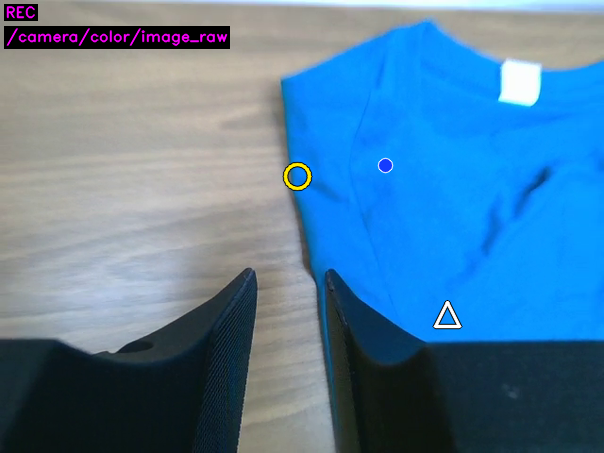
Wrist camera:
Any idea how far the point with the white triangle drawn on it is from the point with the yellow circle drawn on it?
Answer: approximately 4.6 inches
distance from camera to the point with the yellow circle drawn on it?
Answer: approximately 7.7 inches
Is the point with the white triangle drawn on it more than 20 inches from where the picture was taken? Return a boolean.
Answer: false
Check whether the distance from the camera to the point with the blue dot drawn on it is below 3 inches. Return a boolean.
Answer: false
